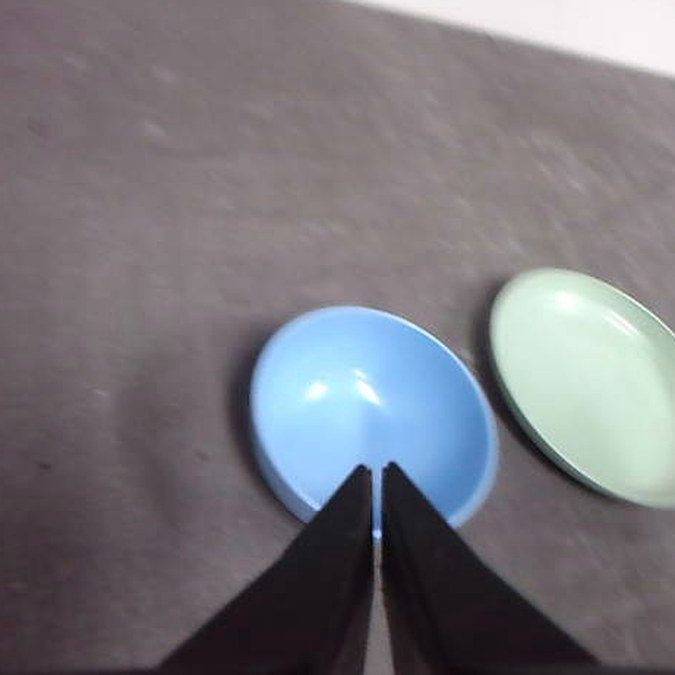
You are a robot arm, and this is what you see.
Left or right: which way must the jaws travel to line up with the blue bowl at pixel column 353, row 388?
left

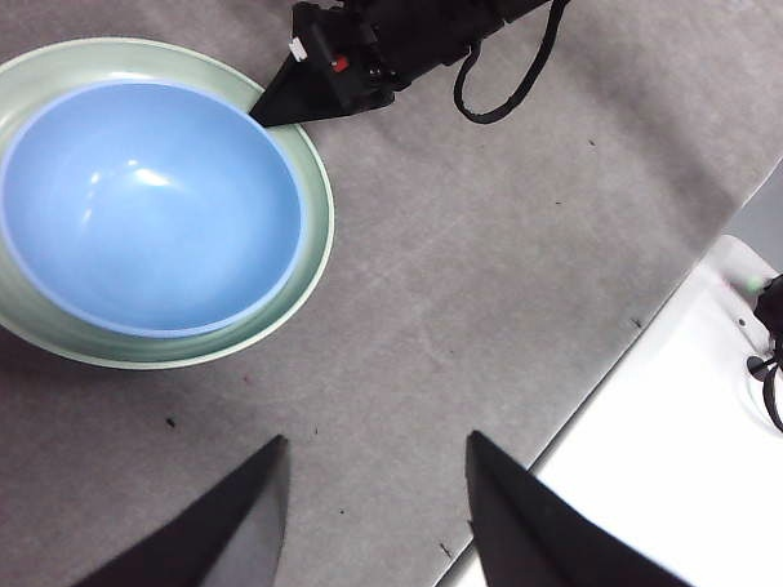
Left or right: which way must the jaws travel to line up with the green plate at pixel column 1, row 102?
left

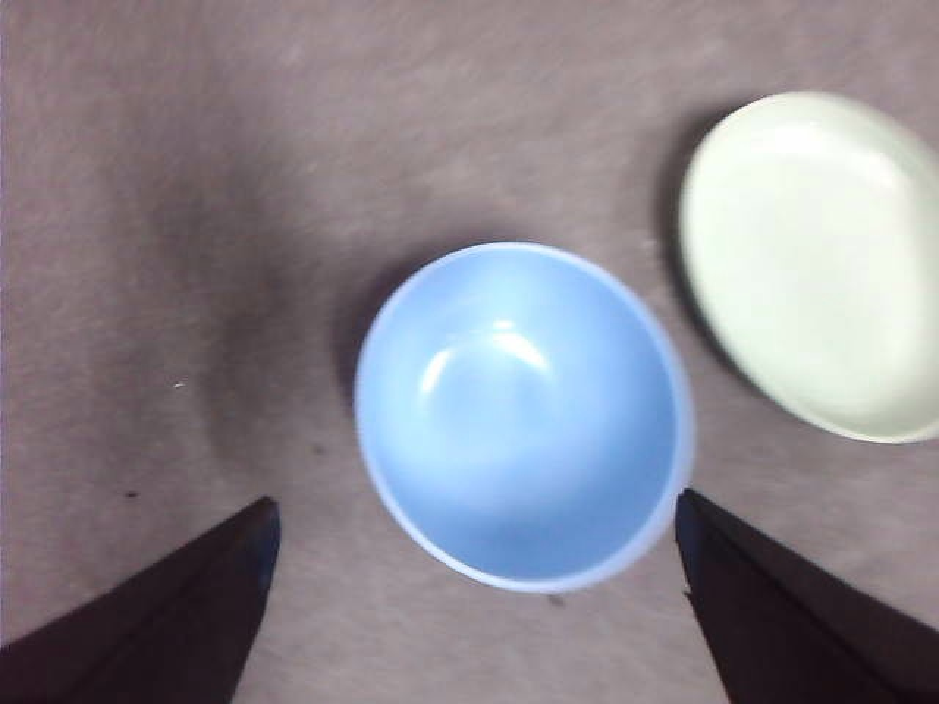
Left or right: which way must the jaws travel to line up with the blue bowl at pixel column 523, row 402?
right

